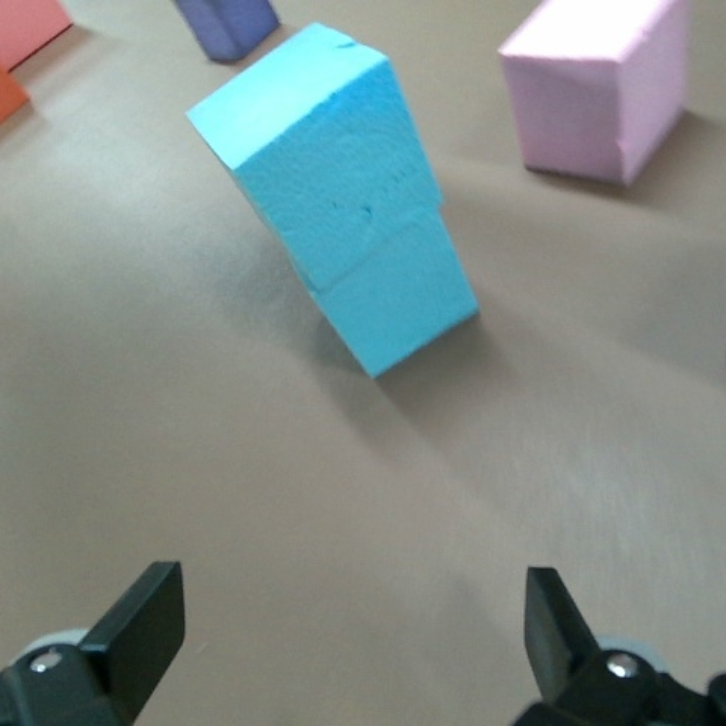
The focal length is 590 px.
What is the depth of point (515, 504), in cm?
21.7
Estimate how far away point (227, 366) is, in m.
0.32
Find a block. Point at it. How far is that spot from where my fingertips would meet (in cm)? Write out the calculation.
Where the fingertips would meet: pixel (359, 578), depth ≈ 16.4 cm
Block: pixel (595, 68), depth ≈ 24.8 cm
Ahead = object depth - fingertip depth = 24.8 - 16.4 = 8.4 cm
Right of the fingertips ≈ 9.5 cm
Down from the fingertips ≈ -18.6 cm
Straight-line distance = √(ahead² + right² + down²) = √(8.4² + 9.5² + (-18.6)²) = 22.5 cm
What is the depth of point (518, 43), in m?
0.27
